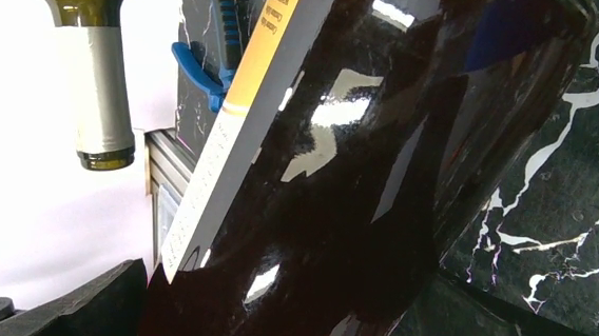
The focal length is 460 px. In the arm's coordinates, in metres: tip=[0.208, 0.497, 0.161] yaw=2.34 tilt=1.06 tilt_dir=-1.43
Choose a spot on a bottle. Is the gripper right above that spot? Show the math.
Bottle: at (413, 52)
Going straight down, the gripper lands at: (513, 197)
Error right in the image ≈ 0.053 m (measured in the arm's xy plane; from this camera angle, the point appears left of the landing spot)
Error up in the image ≈ 0.067 m
Image right, in the arm's axes = (cos(yaw), sin(yaw)) = (cos(2.34), sin(2.34)) = (-0.696, 0.718)
Image up, in the arm's axes = (-sin(yaw), cos(yaw)) = (-0.718, -0.696)
Move = error right × image right + error up × image up = 0.053 × (-0.696, 0.718) + 0.067 × (-0.718, -0.696) = (-0.085, -0.009) m
New position = tip + move = (0.208, 0.497) + (-0.085, -0.009) = (0.123, 0.488) m
Distance to move = √((-0.085)² + (-0.009)²) = 0.085 m
Lined up (within 0.02 m)? 0.085 ≥ 0.02, so no
